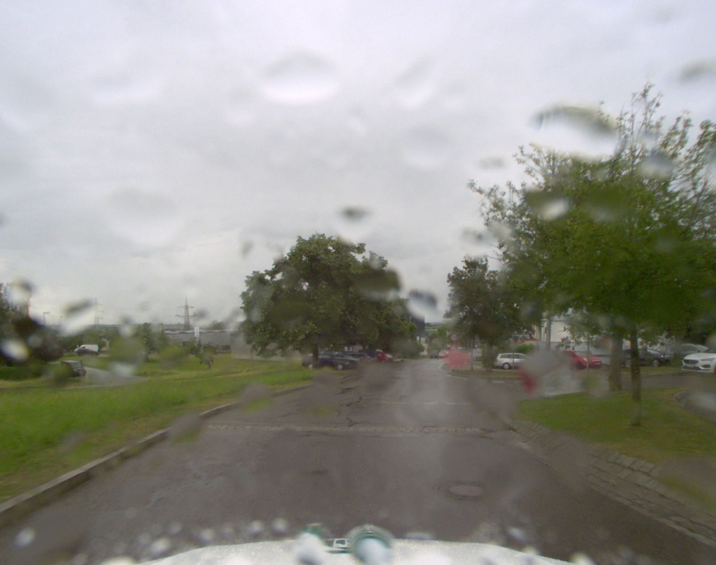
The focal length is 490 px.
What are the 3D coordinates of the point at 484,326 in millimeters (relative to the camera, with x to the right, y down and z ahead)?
(7863, 2786, 31353)

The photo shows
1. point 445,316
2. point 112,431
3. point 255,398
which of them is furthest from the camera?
point 445,316

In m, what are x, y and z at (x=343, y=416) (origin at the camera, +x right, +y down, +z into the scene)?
(-0.38, 3.18, 11.56)

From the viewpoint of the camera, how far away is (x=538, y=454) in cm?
754

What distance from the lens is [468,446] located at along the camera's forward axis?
26.6ft

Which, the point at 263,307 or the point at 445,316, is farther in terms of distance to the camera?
the point at 445,316

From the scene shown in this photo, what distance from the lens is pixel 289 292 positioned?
30.7 m

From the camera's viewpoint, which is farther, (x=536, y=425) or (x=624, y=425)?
(x=536, y=425)

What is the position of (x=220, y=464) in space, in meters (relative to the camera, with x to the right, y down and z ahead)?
(-1.88, 2.44, 6.37)

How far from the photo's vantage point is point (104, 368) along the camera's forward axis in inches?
2752

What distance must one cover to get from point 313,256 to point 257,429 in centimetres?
2207

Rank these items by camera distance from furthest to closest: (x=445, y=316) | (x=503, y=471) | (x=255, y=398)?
(x=445, y=316) → (x=255, y=398) → (x=503, y=471)

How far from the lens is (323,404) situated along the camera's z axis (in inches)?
543

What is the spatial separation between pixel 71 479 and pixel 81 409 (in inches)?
209

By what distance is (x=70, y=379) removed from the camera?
53395 millimetres

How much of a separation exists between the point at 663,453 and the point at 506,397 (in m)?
10.8

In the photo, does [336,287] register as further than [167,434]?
Yes

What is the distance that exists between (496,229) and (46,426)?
8.10 m

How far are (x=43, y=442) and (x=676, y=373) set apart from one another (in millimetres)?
28075

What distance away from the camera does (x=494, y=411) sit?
513 inches

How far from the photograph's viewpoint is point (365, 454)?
287 inches

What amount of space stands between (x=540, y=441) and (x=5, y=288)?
73.3 metres

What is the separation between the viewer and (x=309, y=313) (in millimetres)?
29630
